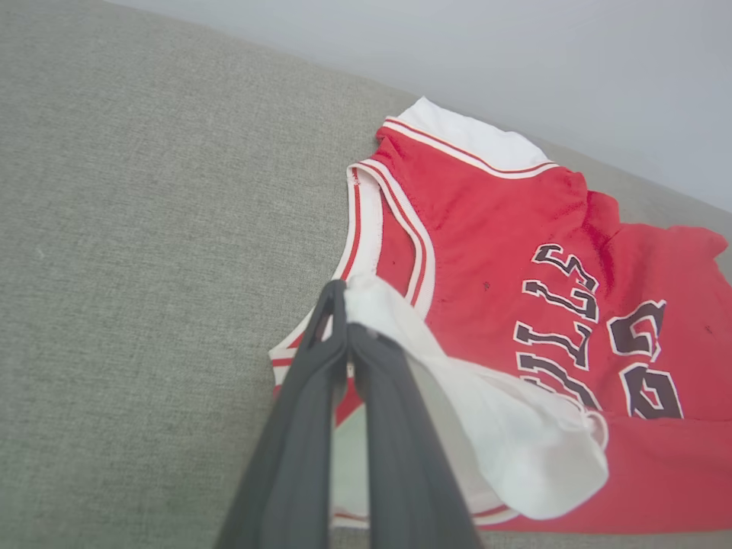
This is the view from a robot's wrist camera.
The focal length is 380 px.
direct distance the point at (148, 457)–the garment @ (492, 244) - 23.8 centimetres
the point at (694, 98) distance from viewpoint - 52.8 centimetres
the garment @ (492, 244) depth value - 27.2 centimetres
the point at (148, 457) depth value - 15.7 centimetres
